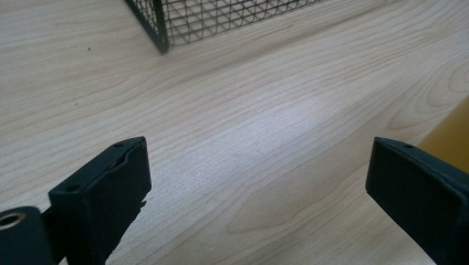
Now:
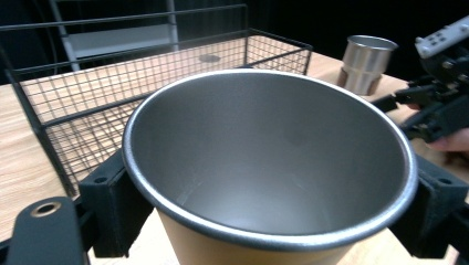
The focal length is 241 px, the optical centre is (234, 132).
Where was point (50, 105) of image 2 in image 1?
out of view
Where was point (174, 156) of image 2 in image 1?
out of view
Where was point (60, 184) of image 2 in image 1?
[149, 40]
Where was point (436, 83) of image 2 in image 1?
out of view
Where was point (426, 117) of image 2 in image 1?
out of view
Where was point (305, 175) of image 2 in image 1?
out of view
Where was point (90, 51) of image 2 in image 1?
out of view
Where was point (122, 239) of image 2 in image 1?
on the gripper
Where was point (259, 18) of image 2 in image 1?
out of view
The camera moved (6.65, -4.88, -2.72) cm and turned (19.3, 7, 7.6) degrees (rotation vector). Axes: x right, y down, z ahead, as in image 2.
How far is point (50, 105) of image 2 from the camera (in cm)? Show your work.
Match in image 1: out of view, so can't triangulate
Depth ≈ 34.7 cm
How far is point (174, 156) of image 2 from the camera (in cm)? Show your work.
Match in image 1: out of view, so can't triangulate
Depth ≈ 9.1 cm
